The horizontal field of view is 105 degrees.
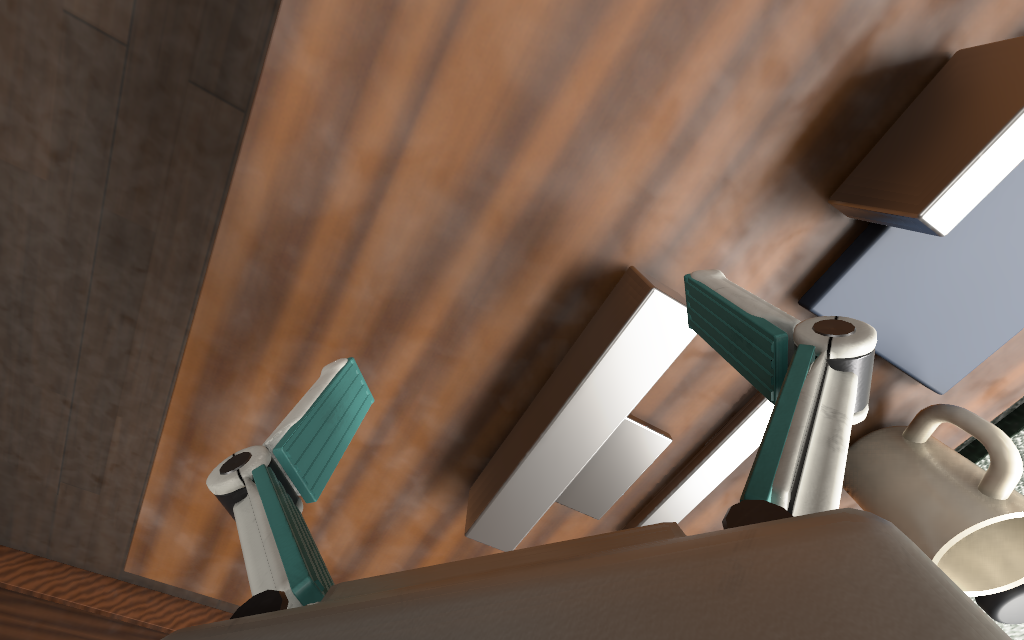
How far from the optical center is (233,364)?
252 mm

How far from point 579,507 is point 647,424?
8.5 centimetres

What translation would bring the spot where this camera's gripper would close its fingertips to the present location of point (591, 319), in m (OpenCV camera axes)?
(0.045, -0.009, 0.066)

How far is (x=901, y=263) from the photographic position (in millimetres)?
214

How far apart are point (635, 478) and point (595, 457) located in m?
0.036

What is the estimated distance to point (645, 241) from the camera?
0.728 feet

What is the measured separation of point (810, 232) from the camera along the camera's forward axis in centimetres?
22.1

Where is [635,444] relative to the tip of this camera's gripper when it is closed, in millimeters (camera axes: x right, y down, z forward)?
(82, 77, 99)

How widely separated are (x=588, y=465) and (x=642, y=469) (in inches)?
1.54

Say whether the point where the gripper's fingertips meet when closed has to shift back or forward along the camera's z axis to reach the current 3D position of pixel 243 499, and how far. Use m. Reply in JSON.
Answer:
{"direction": "back", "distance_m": 0.059}

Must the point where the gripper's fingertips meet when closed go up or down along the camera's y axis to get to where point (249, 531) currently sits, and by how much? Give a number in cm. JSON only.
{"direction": "down", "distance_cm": 4.5}

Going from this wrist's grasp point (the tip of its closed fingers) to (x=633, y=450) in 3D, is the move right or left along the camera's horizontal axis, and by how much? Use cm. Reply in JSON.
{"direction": "right", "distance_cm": 8.1}

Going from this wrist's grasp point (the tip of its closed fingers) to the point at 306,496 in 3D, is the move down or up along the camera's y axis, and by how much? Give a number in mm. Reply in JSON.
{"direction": "down", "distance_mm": 49}

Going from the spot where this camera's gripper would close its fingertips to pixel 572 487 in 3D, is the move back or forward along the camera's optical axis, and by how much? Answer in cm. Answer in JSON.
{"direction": "forward", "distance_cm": 11.4}

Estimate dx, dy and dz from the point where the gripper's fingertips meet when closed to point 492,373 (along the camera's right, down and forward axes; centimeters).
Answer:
(-1.6, 2.6, 8.4)

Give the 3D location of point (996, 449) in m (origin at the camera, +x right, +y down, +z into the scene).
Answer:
(0.258, 0.069, 0.210)

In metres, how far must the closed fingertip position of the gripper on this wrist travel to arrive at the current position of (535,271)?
0.069

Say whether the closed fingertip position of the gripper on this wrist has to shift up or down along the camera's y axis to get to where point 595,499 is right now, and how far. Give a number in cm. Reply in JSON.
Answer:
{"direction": "down", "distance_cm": 12.4}

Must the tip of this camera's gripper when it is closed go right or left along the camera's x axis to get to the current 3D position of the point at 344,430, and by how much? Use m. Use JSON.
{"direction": "left", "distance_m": 0.069}

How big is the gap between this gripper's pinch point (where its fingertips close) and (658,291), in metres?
0.074
